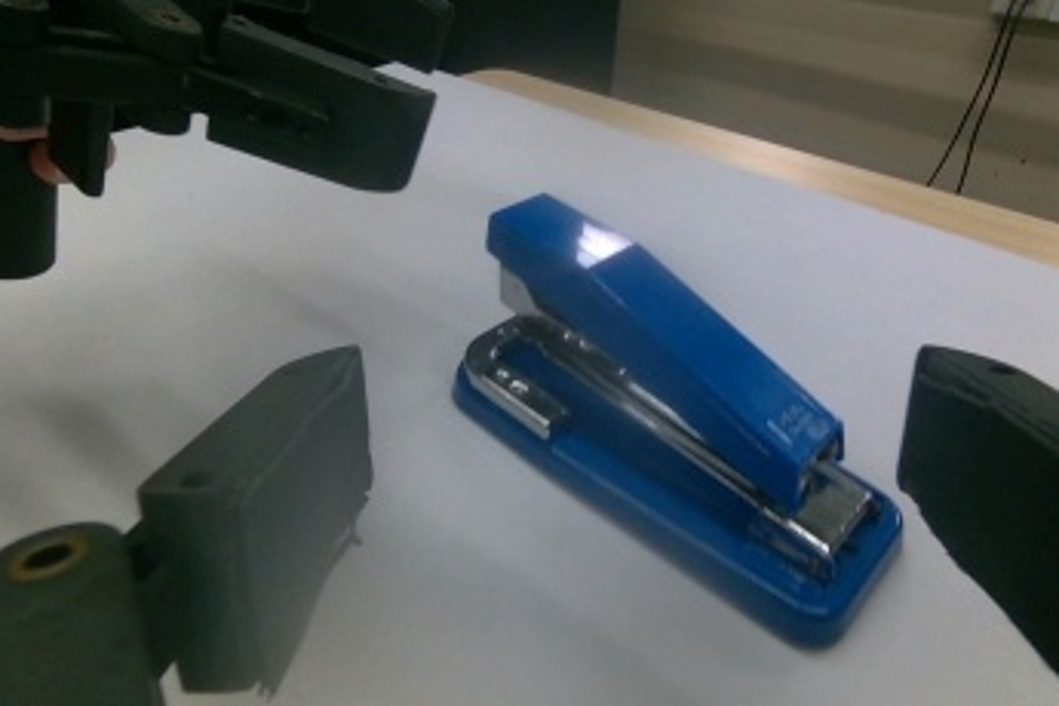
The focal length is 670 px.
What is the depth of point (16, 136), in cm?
11.3
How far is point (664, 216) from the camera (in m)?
0.322
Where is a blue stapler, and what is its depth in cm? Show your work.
Location: (615, 379)
Opposite edges: (503, 295), (883, 567)
Size in pixels = √((883 - 503)² + (567 - 295)²) = 467 px
Physical size ≈ 12.7 cm
Distance = focal length · physical size / size in pixels = 670 · 12.7 / 467 = 18.2 cm
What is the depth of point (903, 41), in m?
1.231
